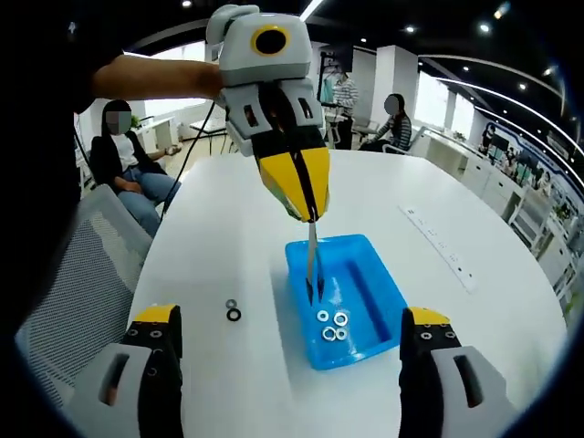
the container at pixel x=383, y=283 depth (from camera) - 22.3 centimetres
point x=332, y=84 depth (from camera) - 148.6 centimetres
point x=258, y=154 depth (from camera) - 12.0 centimetres
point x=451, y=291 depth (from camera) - 24.1 centimetres
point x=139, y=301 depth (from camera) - 20.8 centimetres
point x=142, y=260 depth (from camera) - 29.8 centimetres
